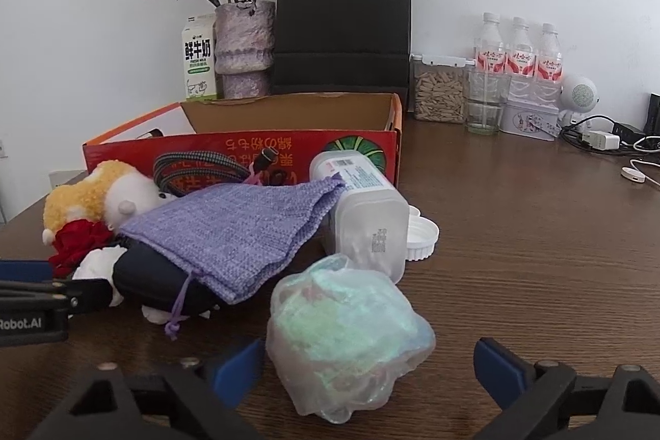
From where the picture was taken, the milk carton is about 65 centimetres away.
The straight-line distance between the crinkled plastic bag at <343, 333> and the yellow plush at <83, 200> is 29 centimetres.
